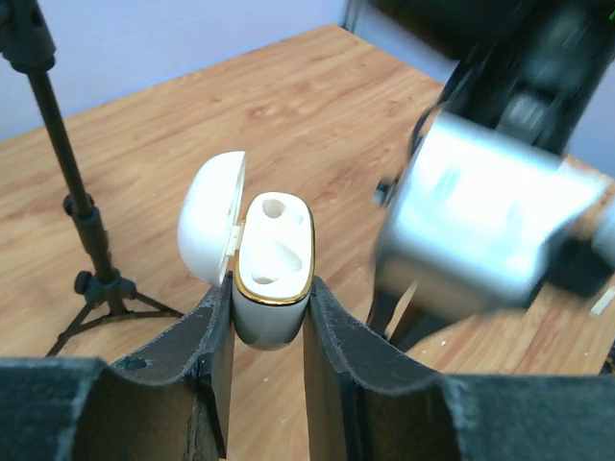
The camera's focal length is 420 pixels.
[request] Is the spot at pixel <414, 262> farther from the camera than the spot at pixel <29, 295>, or is it the other way around?
[reply] the spot at pixel <29, 295>
[request] How far is the spot at pixel <350, 205> from where the picture was taken?
[reply] 56.1cm
[request] What depth would a depth sensor at the camera report for the spot at pixel <508, 349>?
[reply] 46.3cm
[request] Which is more close to camera, the spot at pixel <241, 419> or the spot at pixel <22, 84>?
[reply] the spot at pixel <241, 419>
